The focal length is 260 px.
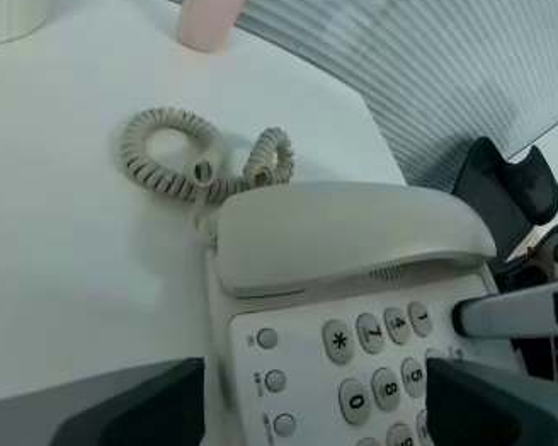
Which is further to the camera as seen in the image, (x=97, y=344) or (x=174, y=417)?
(x=97, y=344)

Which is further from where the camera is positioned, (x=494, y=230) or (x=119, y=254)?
(x=494, y=230)

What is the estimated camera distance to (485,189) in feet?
2.156

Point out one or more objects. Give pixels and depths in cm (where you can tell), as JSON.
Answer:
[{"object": "handset", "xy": [344, 239]}, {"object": "keypad", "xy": [361, 399], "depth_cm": 9.5}]

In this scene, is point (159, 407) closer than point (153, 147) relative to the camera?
Yes

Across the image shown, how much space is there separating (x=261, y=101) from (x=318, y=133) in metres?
0.075

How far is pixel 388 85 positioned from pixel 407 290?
533 millimetres

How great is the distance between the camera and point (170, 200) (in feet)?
0.515

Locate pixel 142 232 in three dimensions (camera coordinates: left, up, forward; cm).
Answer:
(7.7, -0.4, 13.9)

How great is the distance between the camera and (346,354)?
10.3 centimetres

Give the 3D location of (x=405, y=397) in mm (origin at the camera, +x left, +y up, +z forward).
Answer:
(-61, -87, 101)

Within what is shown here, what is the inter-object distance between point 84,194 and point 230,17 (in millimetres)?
224

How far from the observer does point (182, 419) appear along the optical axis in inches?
3.12

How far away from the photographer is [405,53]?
17.15 inches

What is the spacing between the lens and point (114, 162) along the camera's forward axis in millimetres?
151

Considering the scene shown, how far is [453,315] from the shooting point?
13.2cm

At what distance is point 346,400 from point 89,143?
0.671ft

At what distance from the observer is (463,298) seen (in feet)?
0.465
